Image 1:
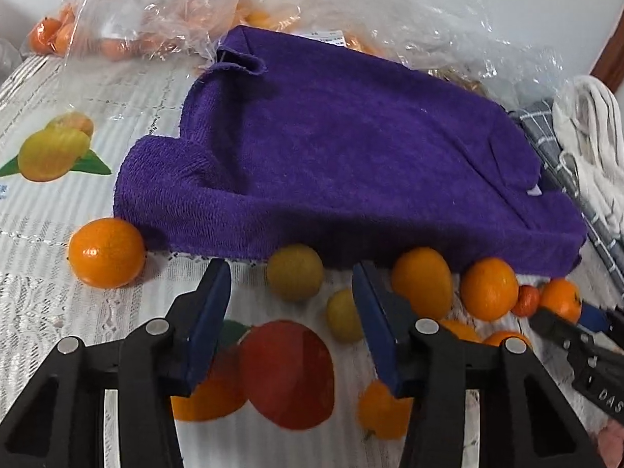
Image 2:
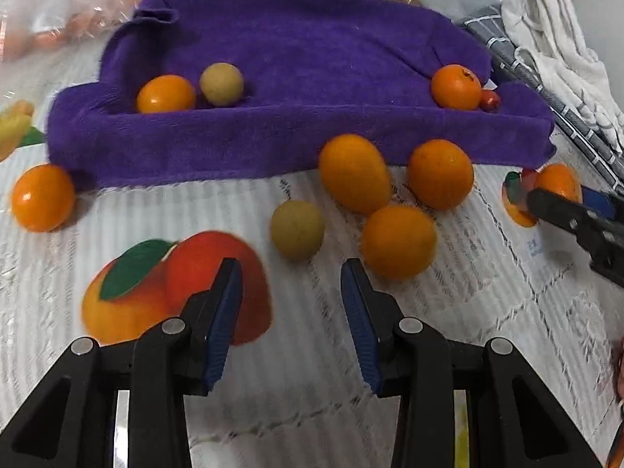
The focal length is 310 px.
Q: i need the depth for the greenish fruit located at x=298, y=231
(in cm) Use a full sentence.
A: In camera coordinates, the greenish fruit located at x=298, y=231 has a depth of 12.5 cm.
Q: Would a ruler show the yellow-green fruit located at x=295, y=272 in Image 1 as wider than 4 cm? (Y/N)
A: N
